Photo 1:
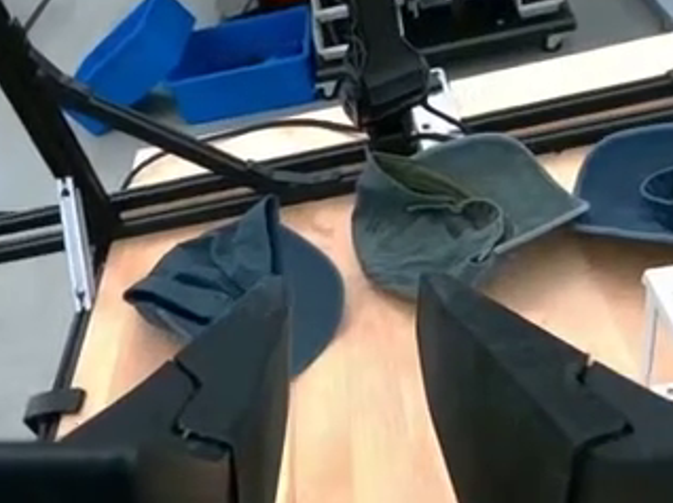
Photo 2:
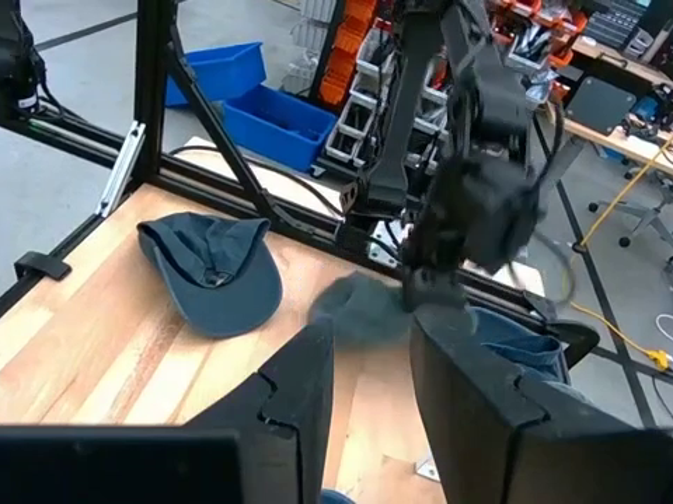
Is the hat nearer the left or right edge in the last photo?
left

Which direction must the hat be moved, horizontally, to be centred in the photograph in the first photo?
left

